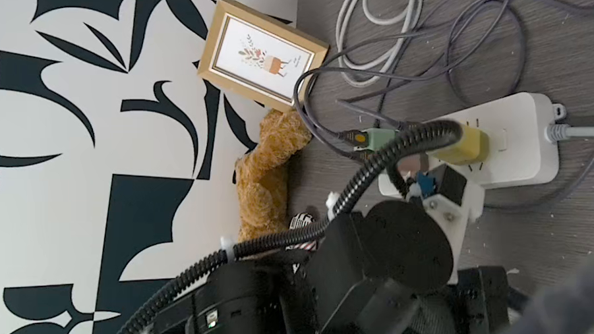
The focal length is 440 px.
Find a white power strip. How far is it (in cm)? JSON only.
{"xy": [515, 118], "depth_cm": 39.3}
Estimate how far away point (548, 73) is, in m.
0.410
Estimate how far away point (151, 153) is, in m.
0.774
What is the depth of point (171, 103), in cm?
79.9
